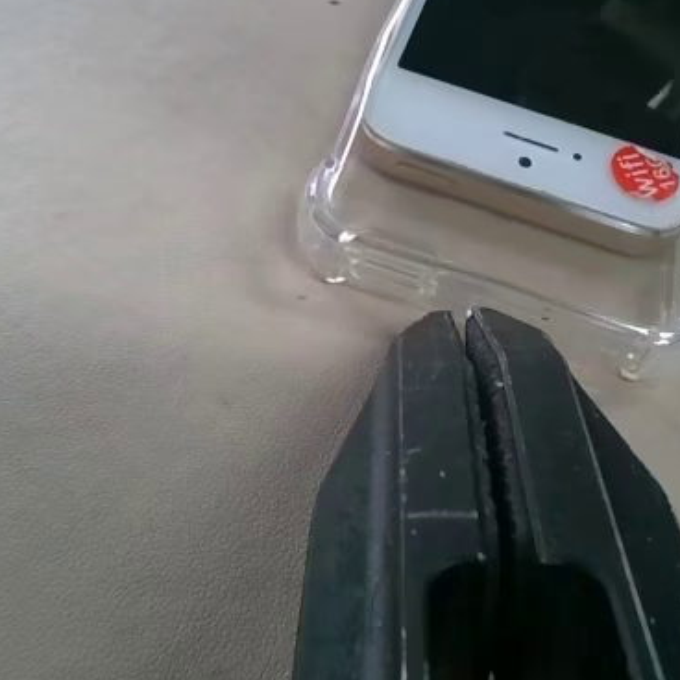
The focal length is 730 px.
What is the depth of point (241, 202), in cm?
11.3
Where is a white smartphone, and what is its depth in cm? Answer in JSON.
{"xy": [544, 80], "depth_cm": 12.2}
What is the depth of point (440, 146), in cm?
11.0
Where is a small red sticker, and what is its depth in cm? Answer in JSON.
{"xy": [645, 176], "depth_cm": 11.4}
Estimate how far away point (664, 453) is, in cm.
11.8
